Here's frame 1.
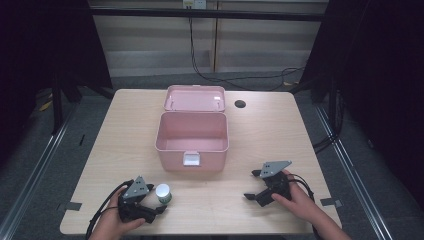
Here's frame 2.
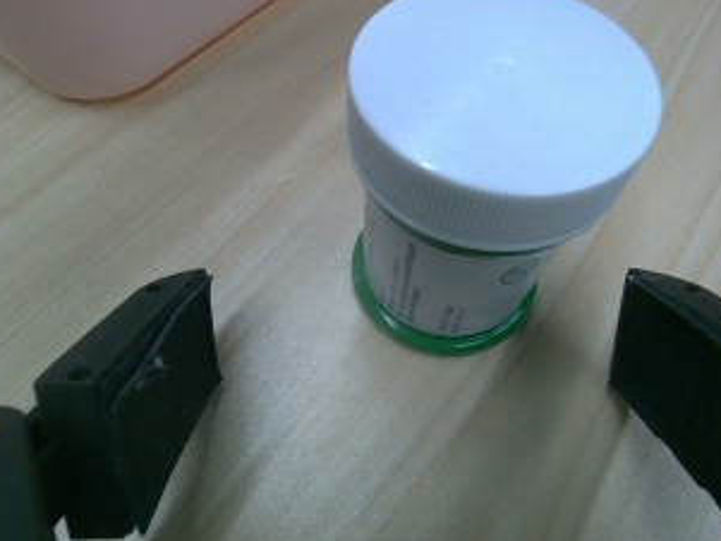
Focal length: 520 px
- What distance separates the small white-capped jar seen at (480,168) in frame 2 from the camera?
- 5.9 centimeters
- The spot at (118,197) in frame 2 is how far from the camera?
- 12.5 centimeters
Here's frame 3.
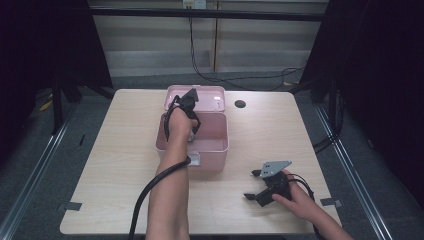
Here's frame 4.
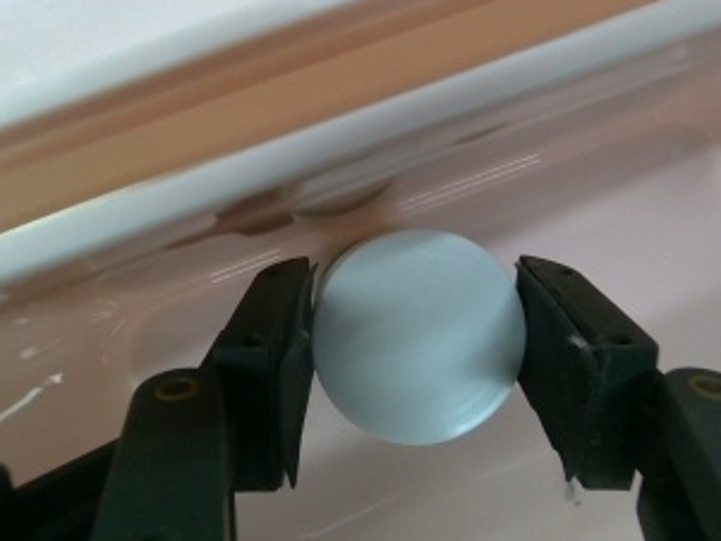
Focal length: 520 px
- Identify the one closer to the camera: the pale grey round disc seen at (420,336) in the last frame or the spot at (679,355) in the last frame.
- the pale grey round disc seen at (420,336) in the last frame
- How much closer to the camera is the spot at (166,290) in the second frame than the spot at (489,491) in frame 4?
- 9.0 centimeters
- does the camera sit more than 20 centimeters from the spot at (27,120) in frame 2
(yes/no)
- no
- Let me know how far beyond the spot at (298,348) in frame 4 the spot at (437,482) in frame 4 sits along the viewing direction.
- 8.5 centimeters
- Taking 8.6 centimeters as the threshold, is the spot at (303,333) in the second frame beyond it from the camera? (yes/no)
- yes
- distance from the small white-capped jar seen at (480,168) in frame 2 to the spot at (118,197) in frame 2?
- 9.7 centimeters
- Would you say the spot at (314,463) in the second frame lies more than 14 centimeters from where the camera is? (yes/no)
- no
